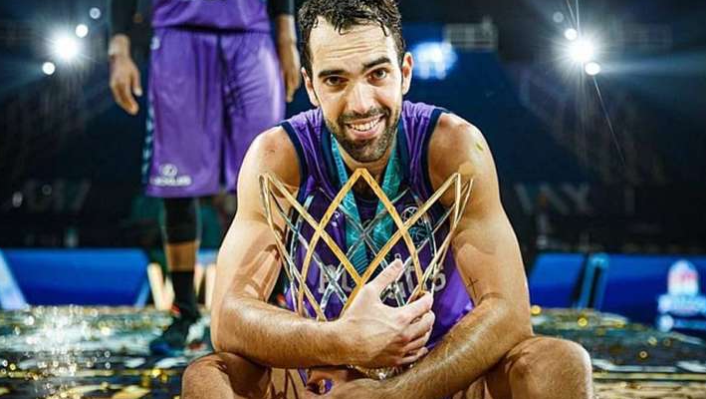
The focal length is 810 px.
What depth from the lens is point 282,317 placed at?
131 cm

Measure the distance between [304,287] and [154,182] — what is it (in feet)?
4.88

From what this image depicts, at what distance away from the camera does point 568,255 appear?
4.50 m

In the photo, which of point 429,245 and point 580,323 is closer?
point 429,245

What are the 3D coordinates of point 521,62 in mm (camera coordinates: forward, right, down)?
(5104, 1059, -861)

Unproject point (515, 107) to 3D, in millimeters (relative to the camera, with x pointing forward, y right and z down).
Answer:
(4522, 904, -513)

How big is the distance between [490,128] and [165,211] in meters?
1.49

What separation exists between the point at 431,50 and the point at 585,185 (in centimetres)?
147

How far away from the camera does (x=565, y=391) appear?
124cm

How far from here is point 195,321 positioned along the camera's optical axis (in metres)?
2.66

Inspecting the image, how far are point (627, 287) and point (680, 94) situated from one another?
7.83 ft

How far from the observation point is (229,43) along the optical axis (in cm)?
266

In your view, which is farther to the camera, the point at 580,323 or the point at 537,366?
the point at 580,323

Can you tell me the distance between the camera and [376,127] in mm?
1405

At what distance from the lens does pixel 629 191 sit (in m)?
5.29

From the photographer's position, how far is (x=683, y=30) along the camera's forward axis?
5.83m

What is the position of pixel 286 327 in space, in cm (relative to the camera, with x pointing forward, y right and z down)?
(129, -11, 20)

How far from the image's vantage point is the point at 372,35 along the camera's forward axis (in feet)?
4.55

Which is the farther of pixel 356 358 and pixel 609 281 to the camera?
pixel 609 281

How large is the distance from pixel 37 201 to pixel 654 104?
424 centimetres

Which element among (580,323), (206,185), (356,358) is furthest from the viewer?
(580,323)

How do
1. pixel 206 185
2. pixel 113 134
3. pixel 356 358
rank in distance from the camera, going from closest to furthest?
pixel 356 358
pixel 206 185
pixel 113 134

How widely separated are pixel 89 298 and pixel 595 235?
2.92 metres
